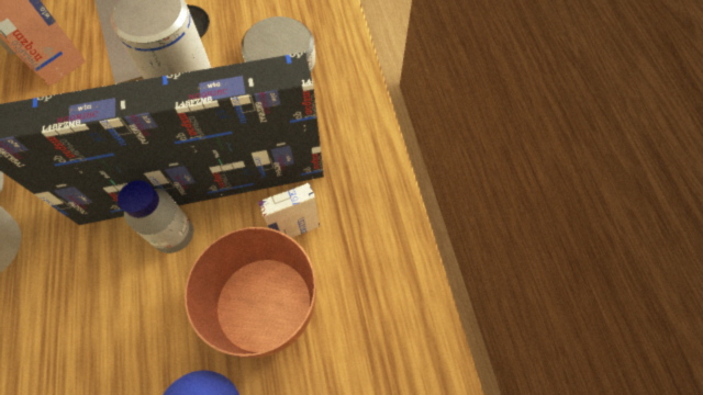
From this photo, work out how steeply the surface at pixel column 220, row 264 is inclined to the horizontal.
81°
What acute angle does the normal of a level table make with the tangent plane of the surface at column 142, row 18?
90°
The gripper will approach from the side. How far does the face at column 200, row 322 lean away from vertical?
5°
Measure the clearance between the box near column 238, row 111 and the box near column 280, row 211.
4.0 cm
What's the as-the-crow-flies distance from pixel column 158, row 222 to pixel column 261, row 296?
11.6 cm
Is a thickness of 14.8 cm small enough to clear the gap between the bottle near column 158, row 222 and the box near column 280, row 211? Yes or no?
no
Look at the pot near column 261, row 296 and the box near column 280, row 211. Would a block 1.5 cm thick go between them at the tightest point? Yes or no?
no
